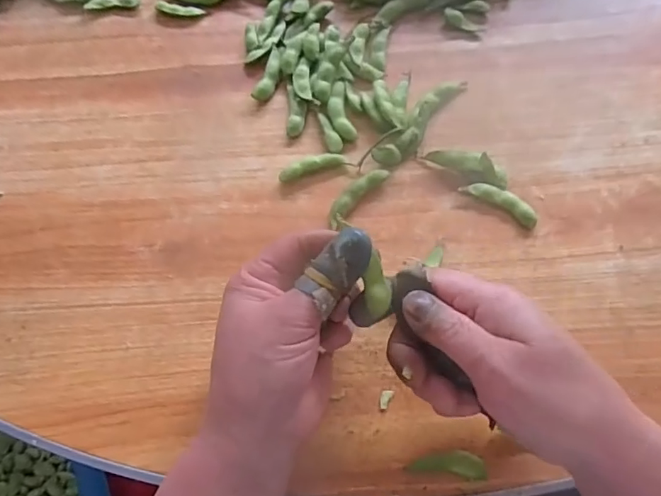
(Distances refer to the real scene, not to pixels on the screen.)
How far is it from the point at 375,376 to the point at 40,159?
0.29 m

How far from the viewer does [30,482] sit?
41.7 cm

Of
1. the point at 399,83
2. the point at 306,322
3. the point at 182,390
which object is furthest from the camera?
the point at 399,83

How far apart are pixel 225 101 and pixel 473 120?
0.19 m

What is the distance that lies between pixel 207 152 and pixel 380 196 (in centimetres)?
13.2

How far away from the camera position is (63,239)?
0.36 meters

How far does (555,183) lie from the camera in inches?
14.05

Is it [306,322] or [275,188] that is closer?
[306,322]

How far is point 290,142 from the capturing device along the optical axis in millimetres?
384

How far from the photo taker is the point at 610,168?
1.178 ft

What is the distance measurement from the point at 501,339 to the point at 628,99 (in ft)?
0.88

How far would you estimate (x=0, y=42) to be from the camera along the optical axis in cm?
43.3

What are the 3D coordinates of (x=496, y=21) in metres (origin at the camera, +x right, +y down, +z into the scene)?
(0.138, -0.186, 0.422)

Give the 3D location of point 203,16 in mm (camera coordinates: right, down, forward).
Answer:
(-105, -192, 436)

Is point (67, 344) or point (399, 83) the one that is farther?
point (399, 83)

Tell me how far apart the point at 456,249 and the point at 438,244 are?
13mm

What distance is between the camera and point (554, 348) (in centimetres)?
21.3

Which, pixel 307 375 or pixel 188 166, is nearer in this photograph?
pixel 307 375

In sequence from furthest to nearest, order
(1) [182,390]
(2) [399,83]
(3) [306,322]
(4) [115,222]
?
1. (2) [399,83]
2. (4) [115,222]
3. (1) [182,390]
4. (3) [306,322]

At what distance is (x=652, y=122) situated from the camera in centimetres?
37.4

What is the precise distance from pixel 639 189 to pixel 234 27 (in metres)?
0.34

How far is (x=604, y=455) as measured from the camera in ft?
0.69

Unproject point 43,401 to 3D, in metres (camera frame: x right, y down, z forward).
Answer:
(-0.177, 0.096, 0.312)
